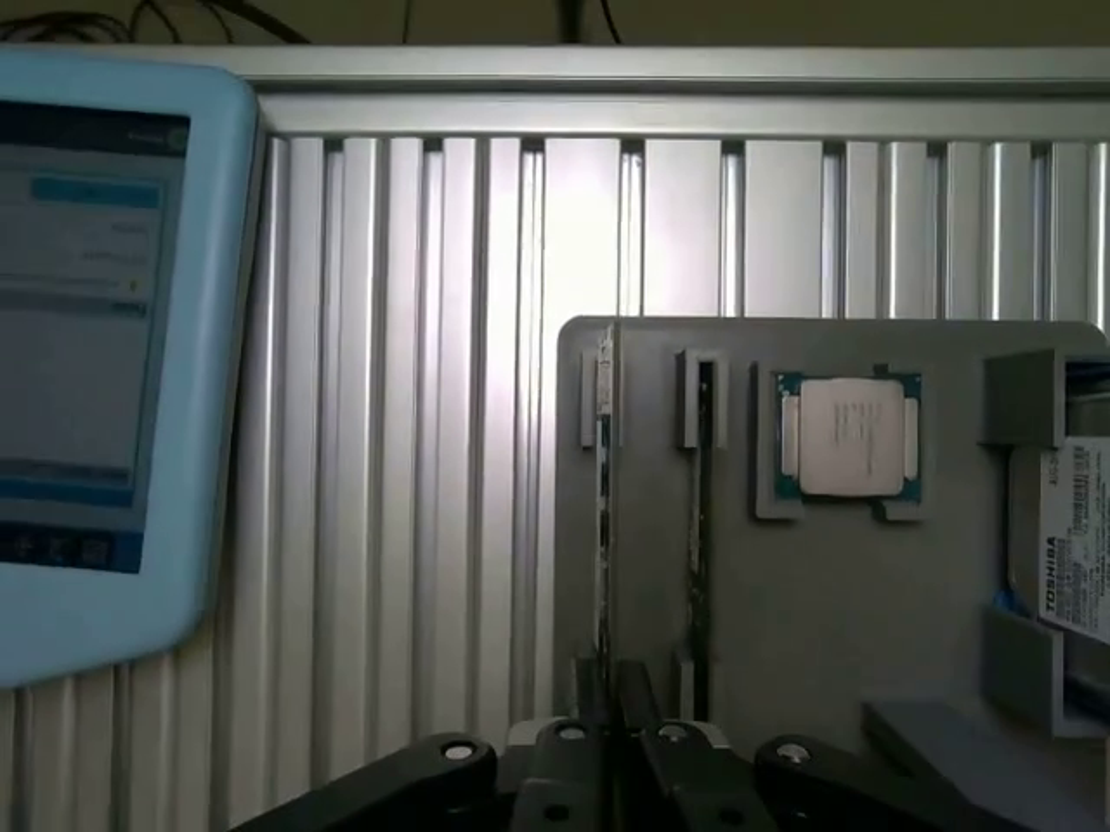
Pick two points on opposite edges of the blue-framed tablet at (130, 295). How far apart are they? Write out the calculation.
Physical size: about 21.2 cm
Edge pixels: (130, 61), (130, 657)
Apparent size = 657 - 61 = 596 px
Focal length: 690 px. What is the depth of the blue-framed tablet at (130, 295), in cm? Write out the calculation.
Distance from the camera = focal length * physical size / apparent size = 690 * 21.2 / 596 = 24.5 cm
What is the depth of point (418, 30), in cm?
118.5
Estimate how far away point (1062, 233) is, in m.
0.265
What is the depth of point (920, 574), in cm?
25.5
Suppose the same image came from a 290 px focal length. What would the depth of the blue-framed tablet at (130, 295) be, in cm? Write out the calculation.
Distance from the camera = focal length * physical size / apparent size = 290 * 21.2 / 596 = 10.3 cm
